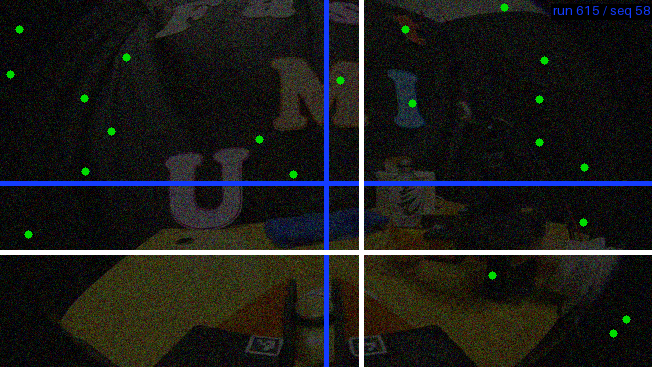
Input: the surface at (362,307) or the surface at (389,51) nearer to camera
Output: The surface at (362,307)
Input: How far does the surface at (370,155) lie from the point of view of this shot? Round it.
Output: 85 cm
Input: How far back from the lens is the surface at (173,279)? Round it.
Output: 29 cm
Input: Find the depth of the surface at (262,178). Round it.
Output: 75 cm
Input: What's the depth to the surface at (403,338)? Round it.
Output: 6 cm
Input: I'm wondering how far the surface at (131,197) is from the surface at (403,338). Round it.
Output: 90 cm
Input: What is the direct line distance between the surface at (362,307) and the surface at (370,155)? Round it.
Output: 79 cm
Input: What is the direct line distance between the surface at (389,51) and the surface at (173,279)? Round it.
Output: 121 cm
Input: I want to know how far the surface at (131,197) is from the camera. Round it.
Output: 55 cm
